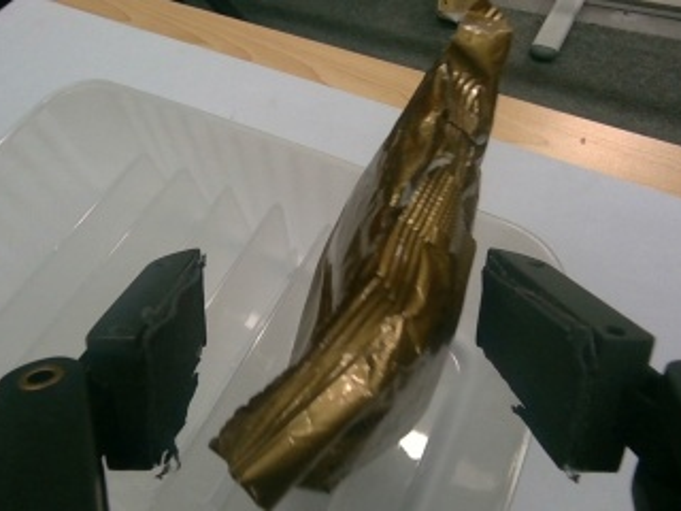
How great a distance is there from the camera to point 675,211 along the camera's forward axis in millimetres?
269

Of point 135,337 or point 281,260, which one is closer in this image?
point 135,337

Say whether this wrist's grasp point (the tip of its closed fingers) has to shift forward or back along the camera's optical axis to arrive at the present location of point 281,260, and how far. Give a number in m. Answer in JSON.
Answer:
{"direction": "forward", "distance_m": 0.111}

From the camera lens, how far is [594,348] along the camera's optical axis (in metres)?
0.071

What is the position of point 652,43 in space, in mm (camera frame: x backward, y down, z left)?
(-1292, -564, -825)

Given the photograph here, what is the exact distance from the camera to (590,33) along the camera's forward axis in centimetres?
132.3

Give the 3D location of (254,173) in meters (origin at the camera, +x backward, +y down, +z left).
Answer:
(-0.205, -0.037, 0.039)

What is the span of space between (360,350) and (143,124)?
0.199 metres

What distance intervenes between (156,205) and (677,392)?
20.9cm

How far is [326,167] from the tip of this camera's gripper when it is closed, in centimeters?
8.2

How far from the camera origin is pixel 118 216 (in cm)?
21.6

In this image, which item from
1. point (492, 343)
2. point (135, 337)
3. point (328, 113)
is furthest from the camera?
point (328, 113)

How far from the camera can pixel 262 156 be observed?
19.6cm

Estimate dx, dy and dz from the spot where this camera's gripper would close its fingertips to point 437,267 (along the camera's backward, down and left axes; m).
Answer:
(0.040, -0.005, -0.015)

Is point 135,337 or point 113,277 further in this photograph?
point 113,277

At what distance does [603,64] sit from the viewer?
1260 mm

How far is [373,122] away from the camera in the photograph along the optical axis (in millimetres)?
313

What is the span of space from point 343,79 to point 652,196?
0.220m

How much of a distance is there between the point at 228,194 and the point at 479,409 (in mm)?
155

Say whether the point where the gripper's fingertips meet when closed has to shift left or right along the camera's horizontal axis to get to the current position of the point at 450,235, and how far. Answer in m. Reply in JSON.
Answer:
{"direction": "right", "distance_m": 0.018}

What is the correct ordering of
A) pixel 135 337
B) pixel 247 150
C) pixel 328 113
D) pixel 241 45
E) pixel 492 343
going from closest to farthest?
pixel 135 337 → pixel 492 343 → pixel 247 150 → pixel 328 113 → pixel 241 45

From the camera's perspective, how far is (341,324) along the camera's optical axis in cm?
6.6

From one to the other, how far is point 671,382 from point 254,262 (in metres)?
0.172

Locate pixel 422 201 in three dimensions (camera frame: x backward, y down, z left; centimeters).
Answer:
(-7.4, -0.9, -1.3)

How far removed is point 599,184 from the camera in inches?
11.04

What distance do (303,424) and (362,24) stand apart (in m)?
1.502

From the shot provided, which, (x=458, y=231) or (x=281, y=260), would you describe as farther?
(x=281, y=260)
